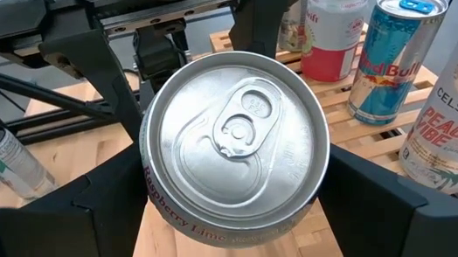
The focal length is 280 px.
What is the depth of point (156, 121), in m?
0.088
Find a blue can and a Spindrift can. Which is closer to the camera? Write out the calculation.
Blue can: at (411, 9), depth ≈ 23.4 cm
Spindrift can: at (233, 133), depth ≈ 8.8 cm
Depths: 8.8 < 23.4
Closer: Spindrift can
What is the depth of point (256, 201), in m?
0.087
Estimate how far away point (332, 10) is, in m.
0.306
